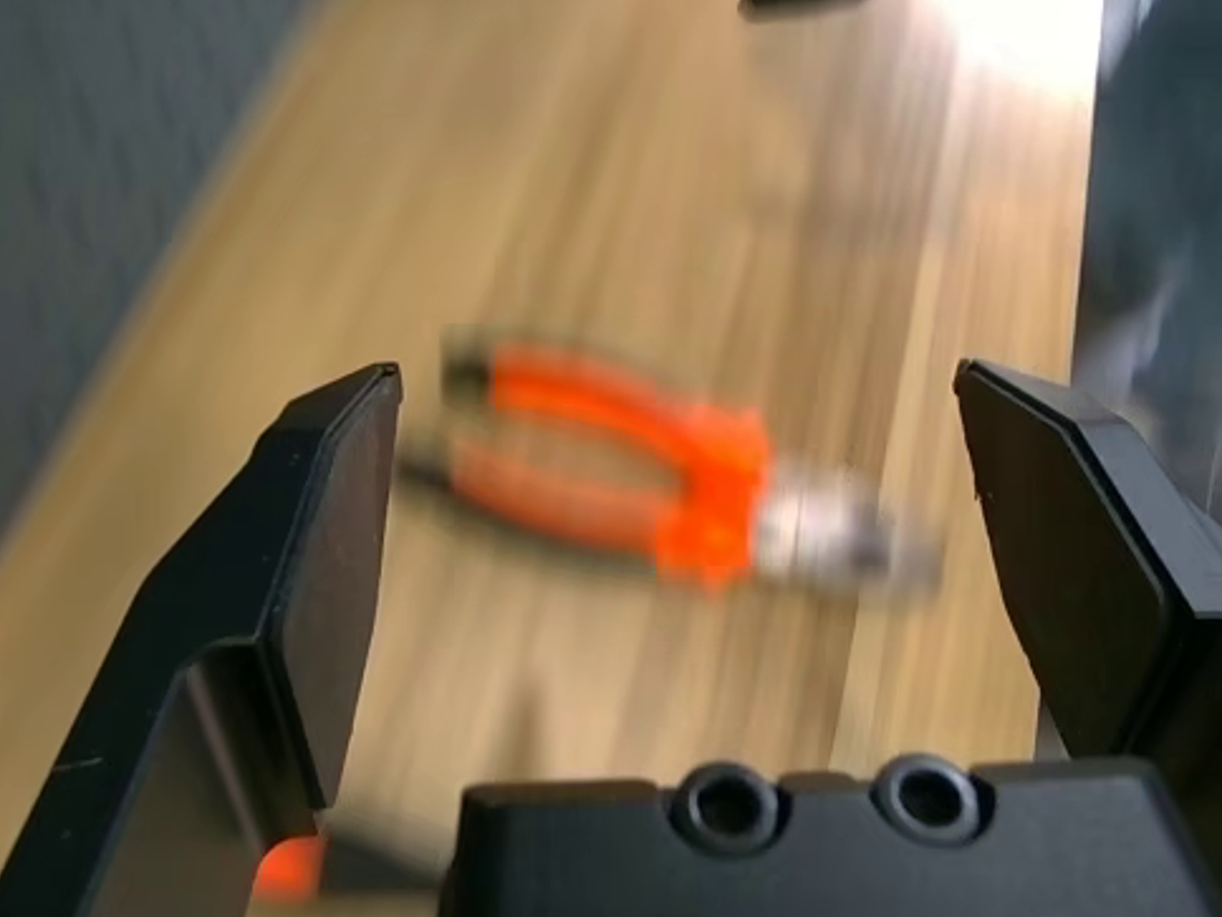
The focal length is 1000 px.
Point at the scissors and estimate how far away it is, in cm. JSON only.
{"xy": [743, 514], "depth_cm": 29.7}
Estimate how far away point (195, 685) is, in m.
0.077
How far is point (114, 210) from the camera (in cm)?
27.7
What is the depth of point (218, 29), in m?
0.298
